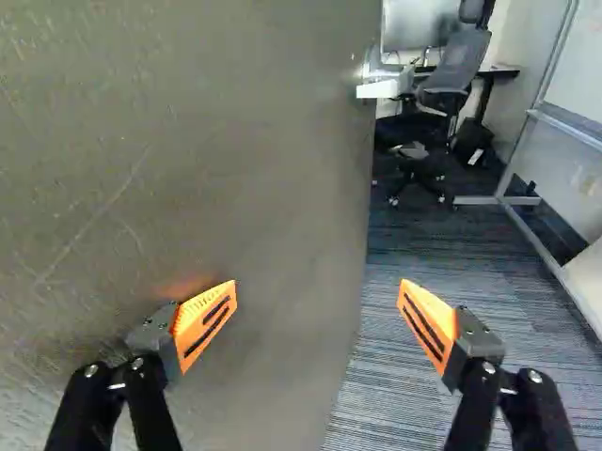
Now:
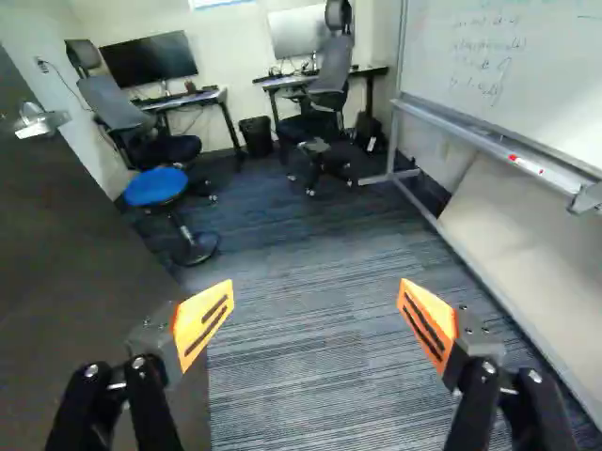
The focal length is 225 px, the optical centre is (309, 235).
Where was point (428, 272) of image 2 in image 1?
[539, 335]
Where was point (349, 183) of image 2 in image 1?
[441, 199]
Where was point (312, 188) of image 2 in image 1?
[396, 197]
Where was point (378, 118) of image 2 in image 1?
[490, 128]
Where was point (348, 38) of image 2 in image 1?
[485, 34]
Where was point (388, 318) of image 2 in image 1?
hidden
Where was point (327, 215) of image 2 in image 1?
[411, 231]
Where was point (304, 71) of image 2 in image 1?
[414, 67]
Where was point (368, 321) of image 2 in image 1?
hidden
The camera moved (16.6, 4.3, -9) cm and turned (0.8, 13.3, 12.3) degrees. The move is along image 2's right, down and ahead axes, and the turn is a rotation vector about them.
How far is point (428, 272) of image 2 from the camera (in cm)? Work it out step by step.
Same point in image 1: (539, 335)
Lens distortion: too large to triangulate
Depth ≈ 124.8 cm
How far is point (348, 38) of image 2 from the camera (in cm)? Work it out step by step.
Same point in image 1: (485, 34)
Lens distortion: too large to triangulate
Depth ≈ 154.0 cm
